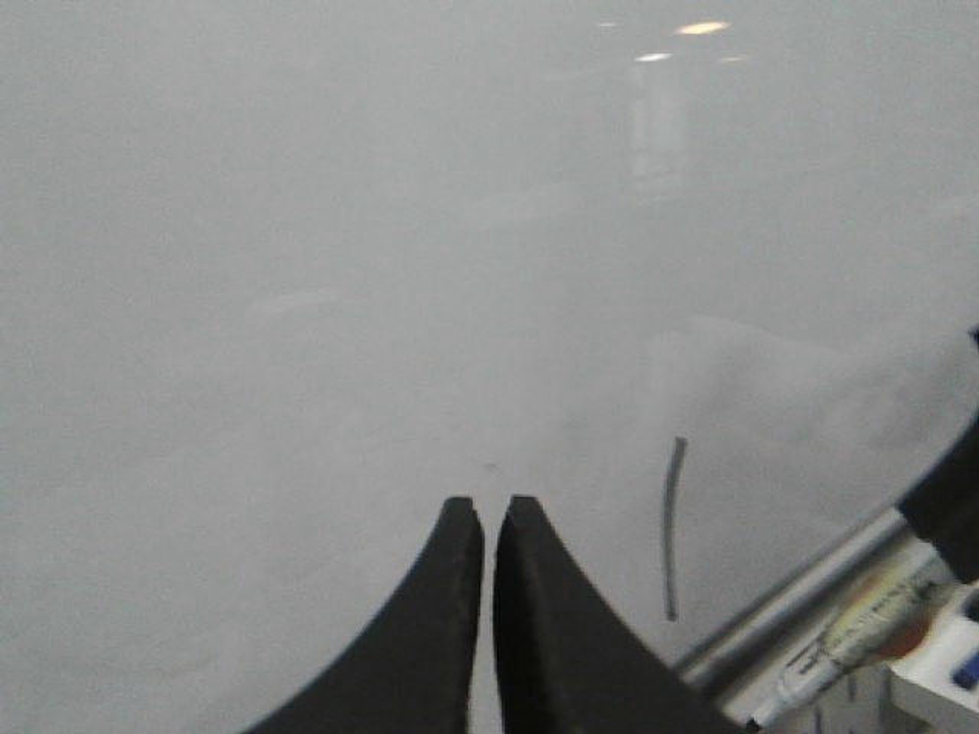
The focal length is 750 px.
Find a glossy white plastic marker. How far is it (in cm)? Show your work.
Position in the image: (915, 581)
Edge pixels: (761, 701), (941, 559)
Size in pixels = sqrt((941 - 761)^2 + (701 - 559)^2) = 229 px
Actual size ≈ 8.2 cm
Depth = focal length * actual size / size in pixels = 750 * 8.2 / 229 = 26.9 cm
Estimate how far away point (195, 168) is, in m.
0.194
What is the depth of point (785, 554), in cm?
38.7
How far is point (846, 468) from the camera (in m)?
0.419
